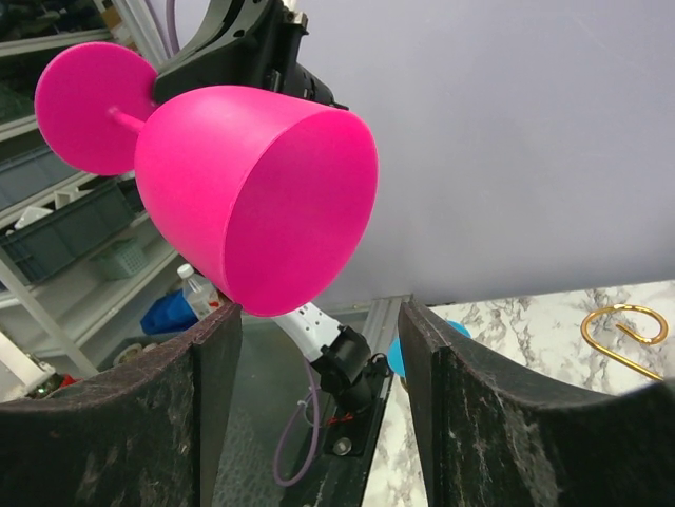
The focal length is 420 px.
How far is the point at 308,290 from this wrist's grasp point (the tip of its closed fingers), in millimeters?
30

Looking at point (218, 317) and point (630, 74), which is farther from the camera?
point (630, 74)

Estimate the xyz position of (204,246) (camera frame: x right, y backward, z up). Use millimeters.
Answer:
(-46, -142, 3)

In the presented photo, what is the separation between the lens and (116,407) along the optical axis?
6.3cm

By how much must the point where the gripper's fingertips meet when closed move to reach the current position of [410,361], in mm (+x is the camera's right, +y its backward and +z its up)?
(29, 20, -15)

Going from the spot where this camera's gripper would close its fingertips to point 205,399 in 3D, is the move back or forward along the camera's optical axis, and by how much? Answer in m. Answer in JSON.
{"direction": "back", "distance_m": 0.045}

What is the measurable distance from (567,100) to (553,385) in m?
0.679

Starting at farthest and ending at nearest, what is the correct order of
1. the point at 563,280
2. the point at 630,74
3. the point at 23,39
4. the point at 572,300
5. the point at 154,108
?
the point at 23,39 > the point at 563,280 > the point at 572,300 > the point at 630,74 > the point at 154,108

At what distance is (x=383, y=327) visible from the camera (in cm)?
86.7

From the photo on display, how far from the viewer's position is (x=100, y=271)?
7.693ft

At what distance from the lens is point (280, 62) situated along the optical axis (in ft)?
1.048

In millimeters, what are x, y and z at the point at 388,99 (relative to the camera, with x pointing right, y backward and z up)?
(83, -699, 262)

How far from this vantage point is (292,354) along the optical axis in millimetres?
904

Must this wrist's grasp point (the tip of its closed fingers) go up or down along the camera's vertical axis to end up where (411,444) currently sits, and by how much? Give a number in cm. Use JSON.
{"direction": "down", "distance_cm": 26.1}

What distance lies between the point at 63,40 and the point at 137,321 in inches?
62.79

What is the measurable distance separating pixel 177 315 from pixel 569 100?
2356mm

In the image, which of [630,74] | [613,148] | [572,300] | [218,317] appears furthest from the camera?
[572,300]

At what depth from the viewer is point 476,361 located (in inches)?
3.49

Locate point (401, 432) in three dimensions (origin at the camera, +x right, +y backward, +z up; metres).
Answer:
(0.095, -0.636, -0.272)

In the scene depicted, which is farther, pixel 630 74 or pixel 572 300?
pixel 572 300

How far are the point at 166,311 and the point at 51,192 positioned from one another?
943 mm

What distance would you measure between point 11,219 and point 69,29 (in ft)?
3.906

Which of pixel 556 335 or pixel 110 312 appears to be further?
pixel 110 312

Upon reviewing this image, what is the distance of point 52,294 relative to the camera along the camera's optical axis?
2125 millimetres

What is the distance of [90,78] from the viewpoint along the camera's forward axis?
22.2cm

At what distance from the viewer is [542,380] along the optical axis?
0.255ft

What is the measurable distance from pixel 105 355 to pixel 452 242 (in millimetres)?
2317
